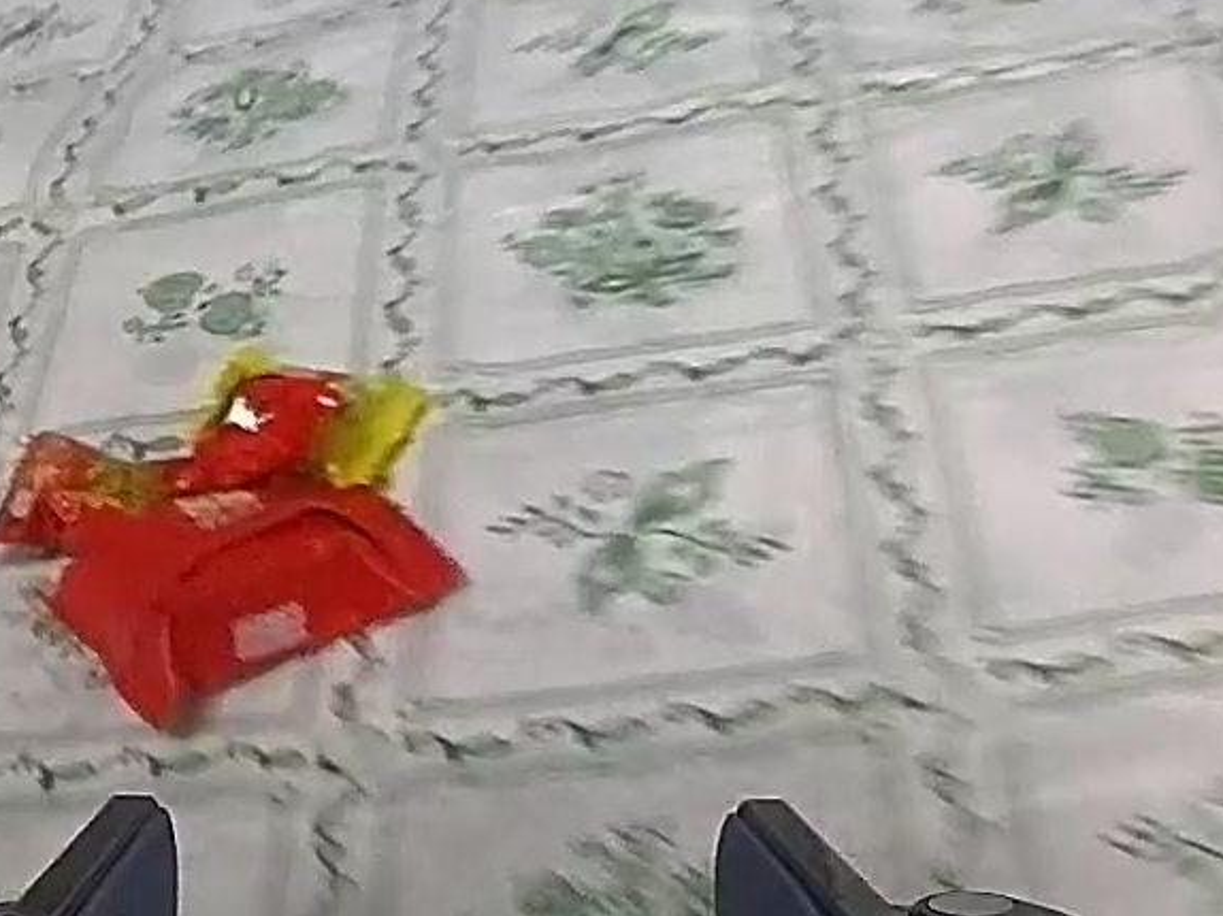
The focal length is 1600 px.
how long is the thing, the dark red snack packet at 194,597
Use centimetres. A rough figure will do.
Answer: about 6 cm
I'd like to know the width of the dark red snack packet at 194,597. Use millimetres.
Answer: about 33 mm
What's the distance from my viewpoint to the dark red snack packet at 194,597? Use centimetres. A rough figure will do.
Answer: about 28 cm
